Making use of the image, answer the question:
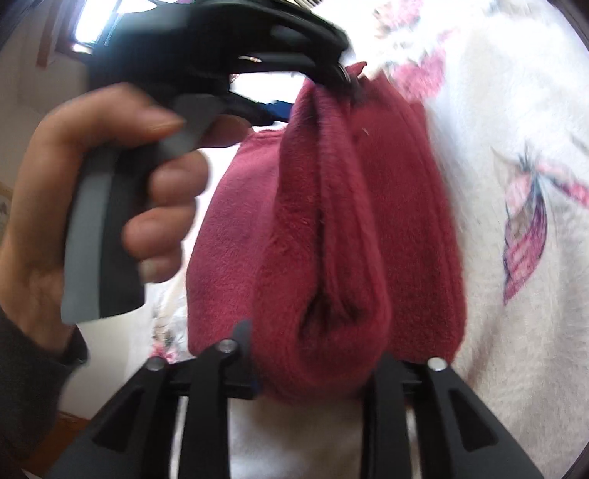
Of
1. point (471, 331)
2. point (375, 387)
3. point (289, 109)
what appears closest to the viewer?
point (375, 387)

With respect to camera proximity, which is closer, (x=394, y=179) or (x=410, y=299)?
(x=410, y=299)

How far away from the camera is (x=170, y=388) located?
63mm

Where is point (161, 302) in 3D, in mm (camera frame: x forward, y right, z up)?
(481, -317, -147)

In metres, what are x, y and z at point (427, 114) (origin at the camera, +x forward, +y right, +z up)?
(0.140, 0.101, 0.096)

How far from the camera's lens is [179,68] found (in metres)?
0.081

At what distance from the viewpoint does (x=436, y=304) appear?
0.096 metres

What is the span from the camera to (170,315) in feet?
1.326

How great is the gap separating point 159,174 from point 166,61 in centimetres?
5.6

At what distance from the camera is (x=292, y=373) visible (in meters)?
0.072

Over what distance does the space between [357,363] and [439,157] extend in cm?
13.1

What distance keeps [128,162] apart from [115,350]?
1.063 meters

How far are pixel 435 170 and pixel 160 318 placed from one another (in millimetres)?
555

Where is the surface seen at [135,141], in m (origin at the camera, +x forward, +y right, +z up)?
(0.084, -0.073, 0.046)

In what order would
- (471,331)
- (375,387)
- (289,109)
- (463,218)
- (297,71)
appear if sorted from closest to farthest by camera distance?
(375,387) → (471,331) → (463,218) → (297,71) → (289,109)

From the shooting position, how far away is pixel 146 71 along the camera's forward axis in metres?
0.073

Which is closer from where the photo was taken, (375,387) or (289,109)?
(375,387)

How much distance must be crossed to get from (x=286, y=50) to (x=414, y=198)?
4.64 inches

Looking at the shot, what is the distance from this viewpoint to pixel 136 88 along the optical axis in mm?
79

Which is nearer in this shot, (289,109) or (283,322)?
(283,322)

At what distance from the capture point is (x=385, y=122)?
0.154 m

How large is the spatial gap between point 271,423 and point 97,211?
0.185 meters

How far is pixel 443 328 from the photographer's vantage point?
0.089 metres
